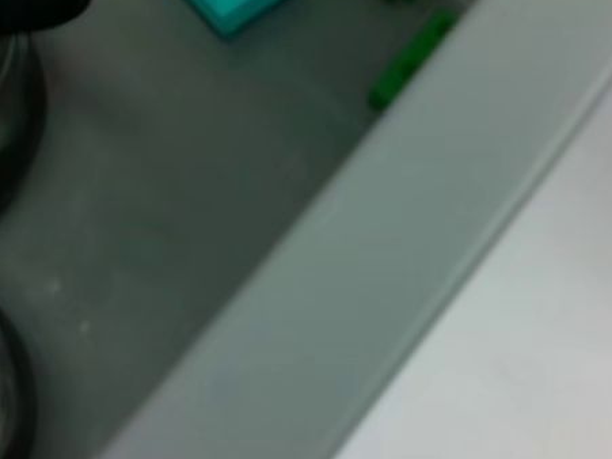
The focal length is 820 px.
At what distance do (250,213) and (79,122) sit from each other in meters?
0.054

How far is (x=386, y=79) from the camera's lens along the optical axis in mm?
223

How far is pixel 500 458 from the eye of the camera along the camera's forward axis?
0.652 ft

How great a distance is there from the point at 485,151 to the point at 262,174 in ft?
0.548

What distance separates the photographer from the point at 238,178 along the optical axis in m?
0.219

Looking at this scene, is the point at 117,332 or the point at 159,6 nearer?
the point at 117,332

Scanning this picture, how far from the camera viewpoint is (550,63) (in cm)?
5.7

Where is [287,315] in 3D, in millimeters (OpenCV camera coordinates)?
(-1, 5, 50)

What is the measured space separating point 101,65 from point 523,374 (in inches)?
5.51

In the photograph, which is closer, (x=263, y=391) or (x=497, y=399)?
(x=263, y=391)

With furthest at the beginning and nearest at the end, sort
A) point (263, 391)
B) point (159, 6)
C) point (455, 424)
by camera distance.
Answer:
point (159, 6) > point (455, 424) > point (263, 391)

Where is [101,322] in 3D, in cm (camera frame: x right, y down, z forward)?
(-5.1, 2.3, 20.5)

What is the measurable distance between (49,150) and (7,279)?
0.123 feet

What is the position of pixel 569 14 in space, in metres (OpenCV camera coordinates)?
(0.018, -0.015, 0.058)

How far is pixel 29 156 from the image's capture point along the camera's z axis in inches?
8.19

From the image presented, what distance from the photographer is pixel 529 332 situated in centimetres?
21.0

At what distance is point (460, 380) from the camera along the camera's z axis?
8.07 inches

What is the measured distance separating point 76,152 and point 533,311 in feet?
0.415

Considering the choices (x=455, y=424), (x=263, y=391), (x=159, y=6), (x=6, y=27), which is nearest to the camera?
(x=263, y=391)

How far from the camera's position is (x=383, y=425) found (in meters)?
0.201

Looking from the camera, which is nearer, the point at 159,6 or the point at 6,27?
the point at 6,27

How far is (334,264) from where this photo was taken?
0.051 meters

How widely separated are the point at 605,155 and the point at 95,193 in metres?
0.136
